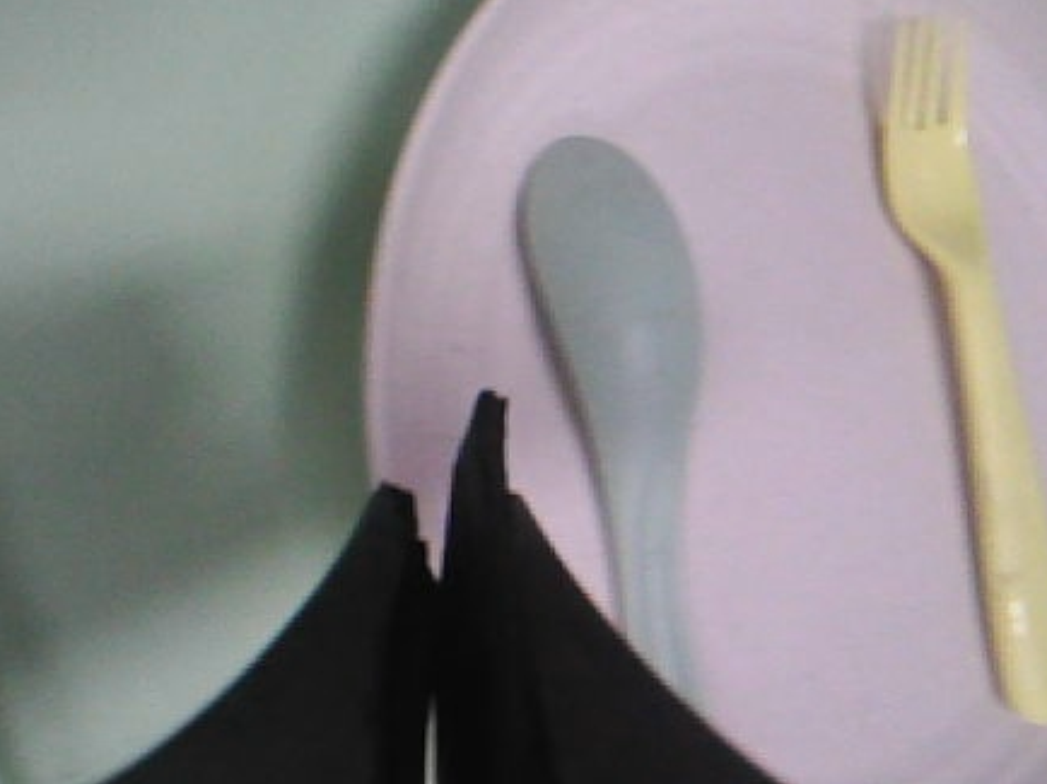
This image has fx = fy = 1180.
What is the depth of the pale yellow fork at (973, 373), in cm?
26.8
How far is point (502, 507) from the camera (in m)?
0.11
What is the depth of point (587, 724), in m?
0.08
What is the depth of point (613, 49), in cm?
23.8
